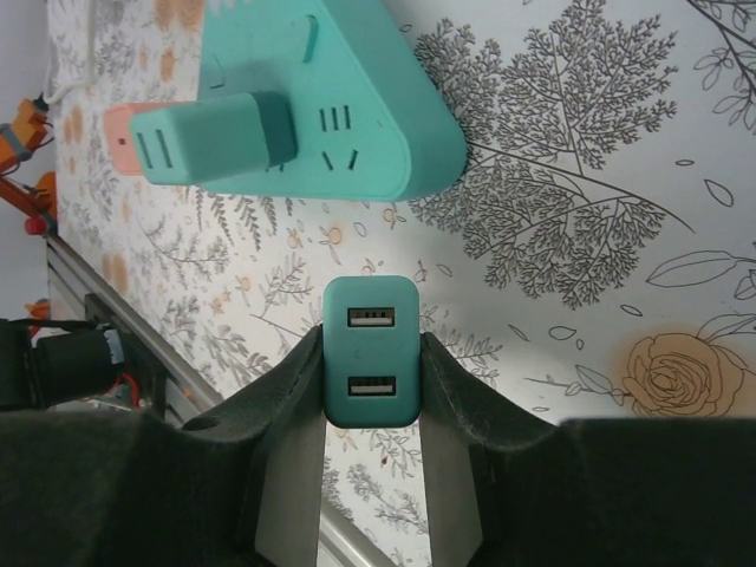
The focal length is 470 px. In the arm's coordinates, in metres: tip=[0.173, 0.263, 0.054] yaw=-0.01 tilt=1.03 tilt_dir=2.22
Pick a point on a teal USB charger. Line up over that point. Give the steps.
Teal USB charger: pixel (371, 312)
Going straight down, the gripper lands at: (453, 322)
Offset right in the image ~ 0.018 m, ignoring height (the point only appears left of the landing spot because of the viewpoint)
Offset up in the image ~ 0.014 m
Image right, in the arm's axes = (cos(yaw), sin(yaw)) = (cos(-0.01), sin(-0.01)) = (1.000, -0.010)
Image up, in the arm's axes = (-sin(yaw), cos(yaw)) = (0.010, 1.000)
Move = offset right * image right + offset up * image up = 0.018 * (1.000, -0.010) + 0.014 * (0.010, 1.000) = (0.018, 0.014) m
Target = tip + move = (0.173, 0.263) + (0.018, 0.014) = (0.191, 0.277) m
Distance to move = sqrt(0.018**2 + 0.014**2) = 0.023 m
Lined up before moving (within 0.02 m)? 0.023 >= 0.02, so no
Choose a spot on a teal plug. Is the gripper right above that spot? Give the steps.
Teal plug: pixel (234, 135)
Going straight down, the gripper lands at: (453, 322)
Offset right in the image ~ -0.048 m
Offset up in the image ~ 0.068 m
Image right, in the arm's axes = (cos(yaw), sin(yaw)) = (cos(-0.01), sin(-0.01)) = (1.000, -0.010)
Image up, in the arm's axes = (-sin(yaw), cos(yaw)) = (0.010, 1.000)
Move = offset right * image right + offset up * image up = -0.048 * (1.000, -0.010) + 0.068 * (0.010, 1.000) = (-0.047, 0.068) m
Target = tip + move = (0.173, 0.263) + (-0.047, 0.068) = (0.126, 0.331) m
Distance to move = sqrt((-0.047)**2 + 0.068**2) = 0.083 m
Lined up (within 0.02 m)? 0.083 >= 0.02, so no
